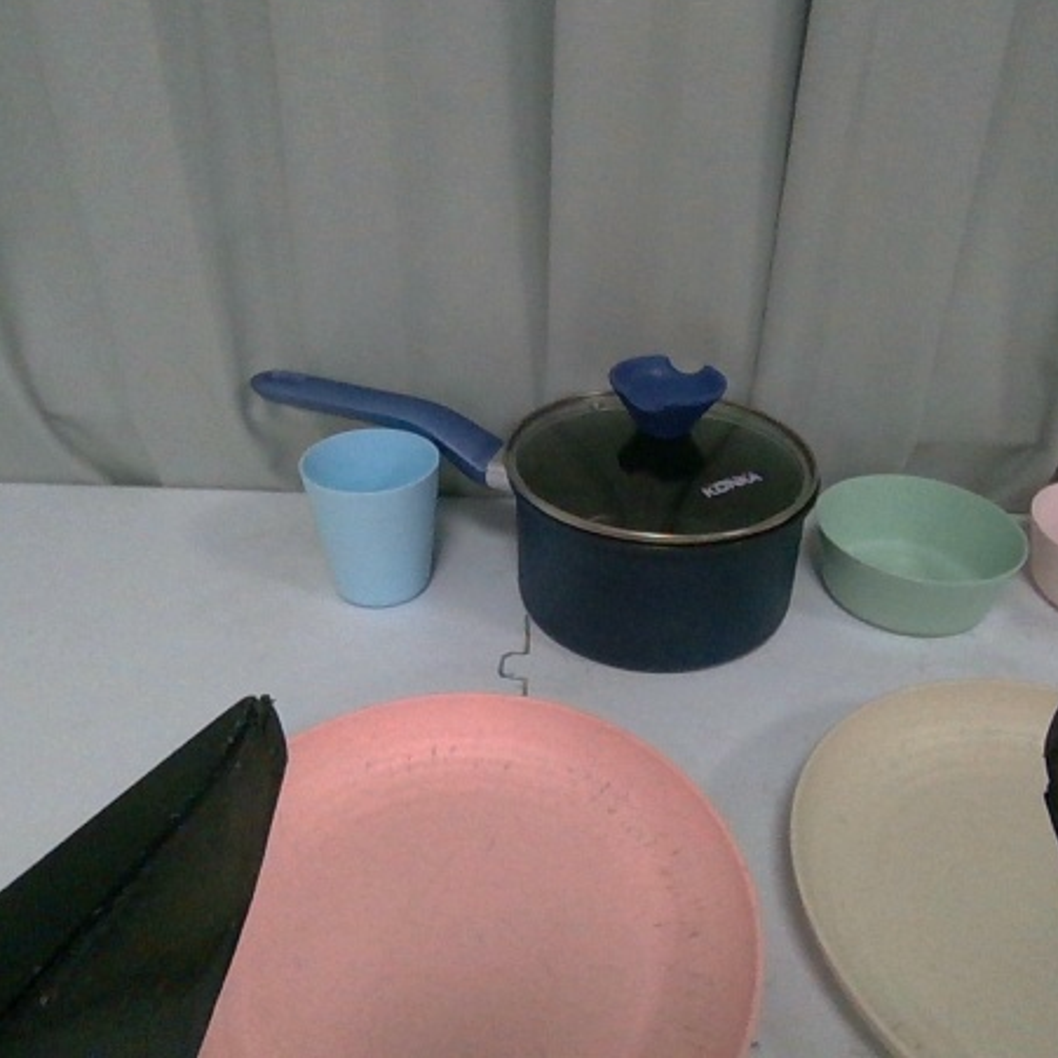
### I'm curious, is the green bowl seen at (918,554) narrower than 6 inches?
[A] No
[B] Yes
[B] Yes

### Would getting the cream plate seen at (953,934) to the green bowl seen at (918,554) involve moving it closer to the camera or farther from the camera?
[A] farther
[B] closer
[A] farther

### Locate the cream plate seen at (953,934) first; is the pink plate seen at (496,880) on its left or right side in the image?
[A] left
[B] right
[A] left

### Horizontally in the photo, is the path from the pink plate seen at (496,880) to the green bowl seen at (918,554) to the right or to the left?
[A] right
[B] left
[A] right

### In the displayed image, does the cream plate seen at (953,934) lie down or up relative to the green bowl seen at (918,554)?
[A] down
[B] up
[A] down

### Using the pink plate seen at (496,880) as the anchor, which vertical direction in the image is the green bowl seen at (918,554)? Choose up or down.
[A] up
[B] down
[A] up

### Which is it for the pink plate seen at (496,880) to reach the green bowl seen at (918,554): farther from the camera, or closer to it?
[A] farther
[B] closer
[A] farther

